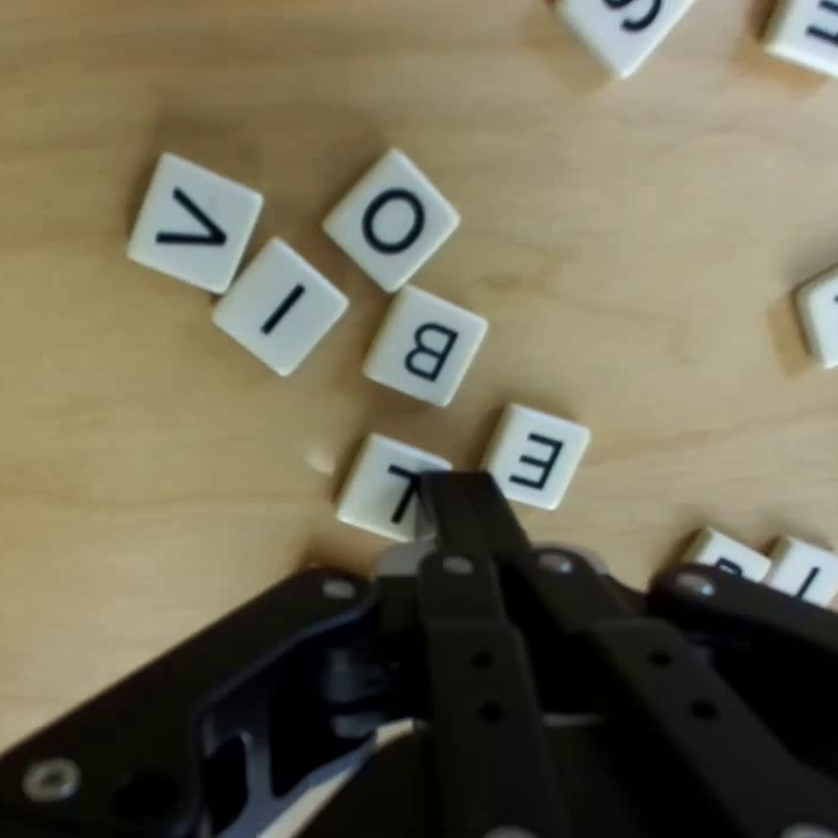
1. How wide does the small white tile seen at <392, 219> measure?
From the image, the width of the small white tile seen at <392, 219> is estimated at 0.019 m.
